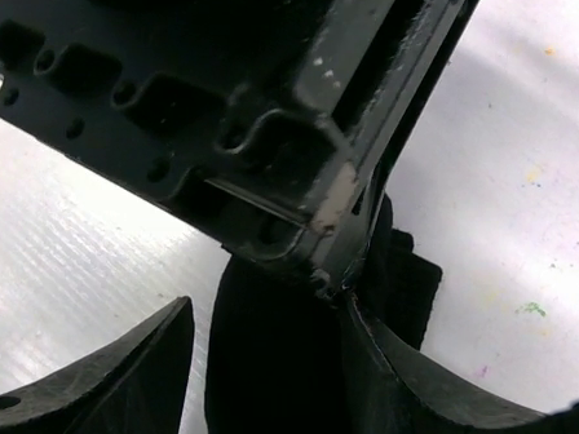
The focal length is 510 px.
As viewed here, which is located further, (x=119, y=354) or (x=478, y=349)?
(x=478, y=349)

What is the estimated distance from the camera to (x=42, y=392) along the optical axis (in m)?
0.081

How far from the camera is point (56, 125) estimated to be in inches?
3.13

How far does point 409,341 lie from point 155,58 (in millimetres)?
123

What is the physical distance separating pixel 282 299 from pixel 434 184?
0.083 m

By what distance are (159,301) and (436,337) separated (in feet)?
0.315

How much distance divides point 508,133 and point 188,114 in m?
0.165

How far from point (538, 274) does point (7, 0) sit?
0.578 feet

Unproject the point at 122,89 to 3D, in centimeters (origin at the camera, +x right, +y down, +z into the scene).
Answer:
(-2.3, -1.7, 7.0)

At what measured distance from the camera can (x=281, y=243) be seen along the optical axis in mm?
68

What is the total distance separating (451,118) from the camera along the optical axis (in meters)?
0.201

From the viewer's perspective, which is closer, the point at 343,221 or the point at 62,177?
the point at 343,221

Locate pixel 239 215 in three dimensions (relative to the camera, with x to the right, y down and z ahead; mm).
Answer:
(-7, 0, 73)

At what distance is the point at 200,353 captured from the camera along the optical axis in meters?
0.169

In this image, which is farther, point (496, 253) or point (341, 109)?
point (496, 253)

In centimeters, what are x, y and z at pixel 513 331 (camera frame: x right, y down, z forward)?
(7.8, 4.0, 17.5)

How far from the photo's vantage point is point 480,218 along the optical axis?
0.616 ft

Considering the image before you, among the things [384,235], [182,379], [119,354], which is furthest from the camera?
[384,235]

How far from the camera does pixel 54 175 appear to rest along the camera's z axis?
0.186 metres

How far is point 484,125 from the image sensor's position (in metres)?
0.200

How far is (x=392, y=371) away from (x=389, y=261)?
0.077 meters

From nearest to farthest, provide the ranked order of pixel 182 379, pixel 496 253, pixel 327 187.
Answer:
pixel 327 187 < pixel 182 379 < pixel 496 253

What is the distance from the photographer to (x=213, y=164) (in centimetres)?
6.4
